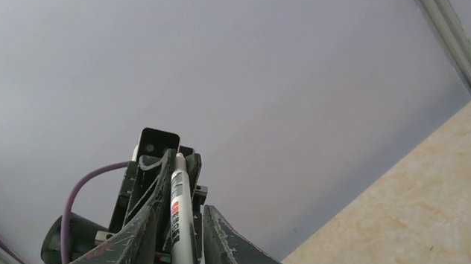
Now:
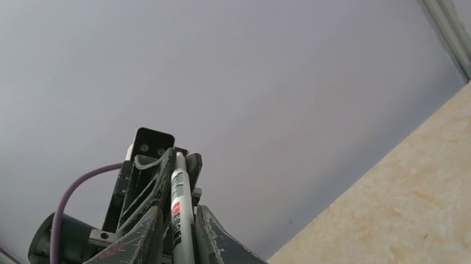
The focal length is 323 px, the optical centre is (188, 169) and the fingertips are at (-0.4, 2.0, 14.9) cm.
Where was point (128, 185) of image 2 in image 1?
[133, 186]
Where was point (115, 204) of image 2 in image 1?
[121, 205]
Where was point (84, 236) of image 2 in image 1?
[92, 237]
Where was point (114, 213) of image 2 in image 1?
[120, 214]
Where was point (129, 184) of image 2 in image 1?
[134, 185]
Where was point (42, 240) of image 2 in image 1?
[53, 239]
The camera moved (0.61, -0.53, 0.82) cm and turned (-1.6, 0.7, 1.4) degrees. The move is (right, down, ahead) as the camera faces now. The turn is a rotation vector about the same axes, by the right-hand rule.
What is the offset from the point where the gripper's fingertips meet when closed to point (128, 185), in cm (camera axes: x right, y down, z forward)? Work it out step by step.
Same point in image 1: (133, 186)
Lens distortion: small
With the camera's turn undone = (133, 186) rotated by (1.6, -0.7, -1.4) degrees = (129, 178)
Shift in y = 178 - 185 = -7 px, too small to triangulate
Estimated depth ≈ 27.1 cm
Right of the camera = (x - centre x) × depth / focal length = (128 - 188) × 27.1 / 323 = -5.0 cm
Down from the camera = (y - centre y) × depth / focal length = (185 - 169) × 27.1 / 323 = 1.3 cm
Offset = (right, down, depth) - fingertips = (-5.0, 1.3, 27.1) - (-0.4, 2.0, 14.9) = (-4.6, -0.7, 12.2) cm
If I closed now, would that point be between the fingertips? no
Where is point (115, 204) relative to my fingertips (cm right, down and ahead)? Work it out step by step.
Same point in image 1: (121, 205)
Lens distortion: too large to triangulate
Estimated depth ≈ 27.2 cm
Right of the camera = (x - centre x) × depth / focal length = (115 - 188) × 27.2 / 323 = -6.1 cm
Down from the camera = (y - centre y) × depth / focal length = (204 - 169) × 27.2 / 323 = 2.9 cm
Offset = (right, down, depth) - fingertips = (-6.1, 2.9, 27.2) - (-0.4, 2.0, 14.9) = (-5.7, 0.9, 12.3) cm
If I closed now, would that point be between the fingertips? no
